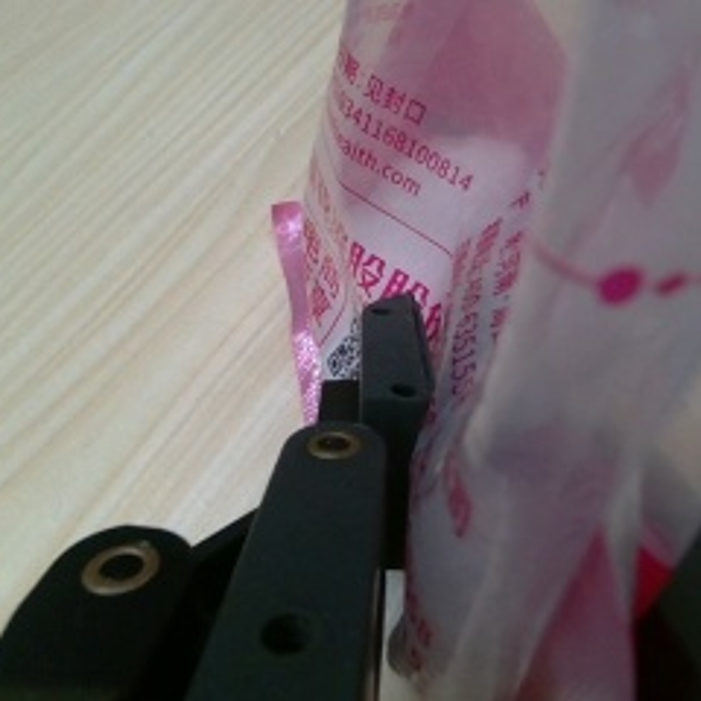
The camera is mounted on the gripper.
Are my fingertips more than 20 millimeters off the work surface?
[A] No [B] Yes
[B]

